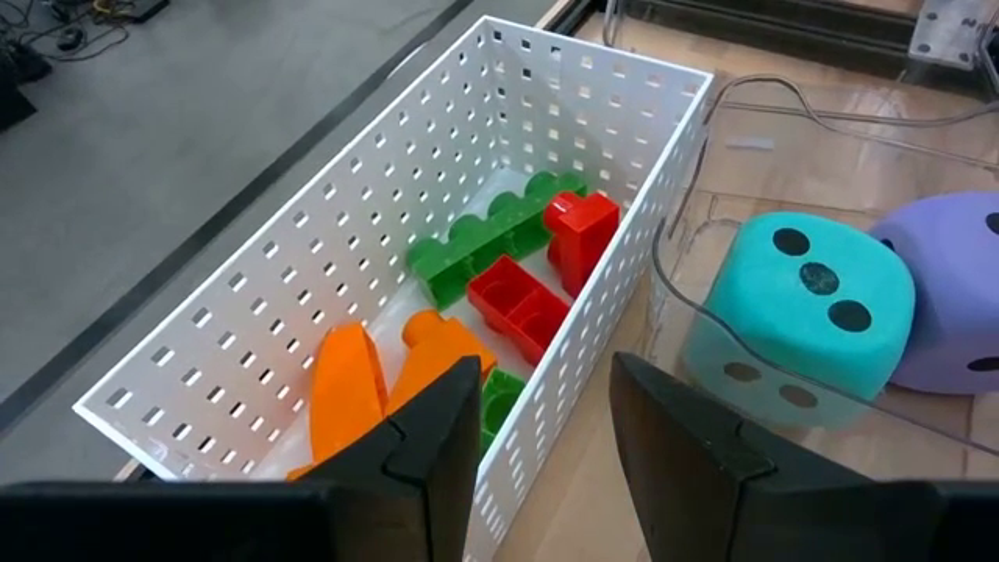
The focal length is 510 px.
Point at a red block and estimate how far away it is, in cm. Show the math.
Position in the image: (522, 309)
Opposite edges: (496, 330), (539, 283)
Size in pixels = sqrt((539 - 496)^2 + (330 - 283)^2) = 64 px
True size ≈ 3.6 cm
Distance = focal length * true size / size in pixels = 510 * 3.6 / 64 = 28.7 cm
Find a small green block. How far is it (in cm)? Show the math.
Position in the image: (511, 233)
Opposite edges: (421, 280), (582, 181)
Size in pixels = sqrt((582 - 421)^2 + (280 - 181)^2) = 189 px
True size ≈ 12.7 cm
Distance = focal length * true size / size in pixels = 510 * 12.7 / 189 = 34.3 cm
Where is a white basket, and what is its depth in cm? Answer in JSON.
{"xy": [533, 102], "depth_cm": 33.1}
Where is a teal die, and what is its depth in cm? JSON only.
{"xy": [814, 291], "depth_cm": 22.7}
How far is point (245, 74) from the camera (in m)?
1.982
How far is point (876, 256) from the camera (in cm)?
23.6
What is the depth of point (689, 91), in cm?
26.8
